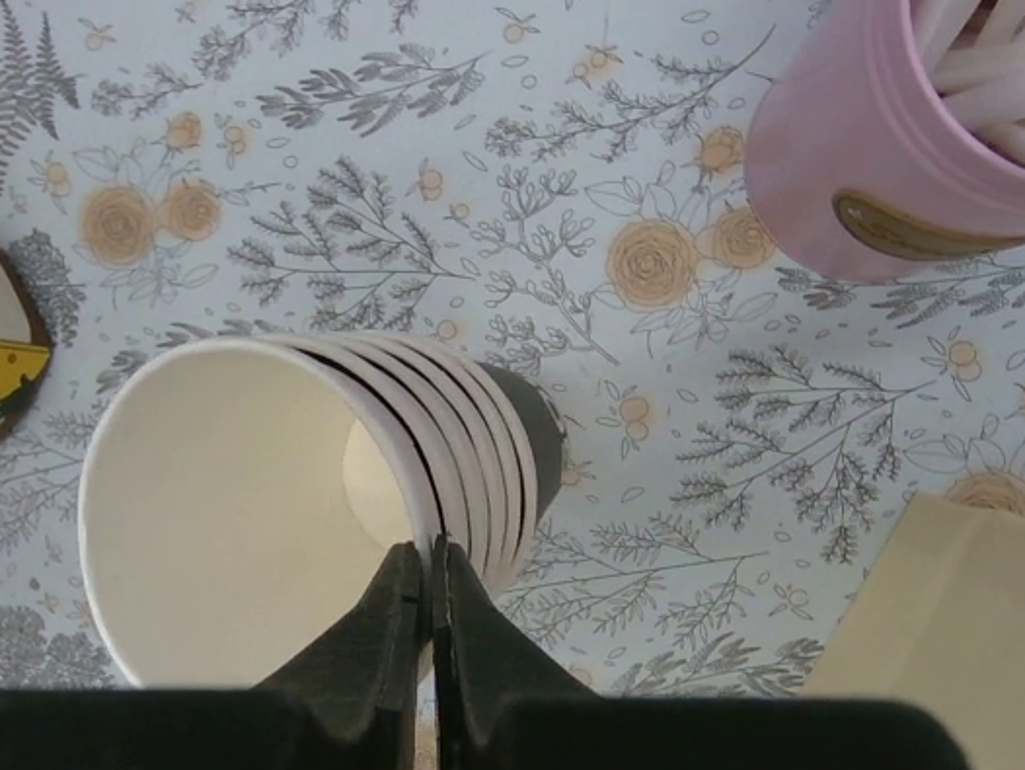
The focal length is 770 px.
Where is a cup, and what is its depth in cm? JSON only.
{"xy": [870, 184], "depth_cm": 22.9}
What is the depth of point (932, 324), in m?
0.325
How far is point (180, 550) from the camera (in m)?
0.191
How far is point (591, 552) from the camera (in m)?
0.359
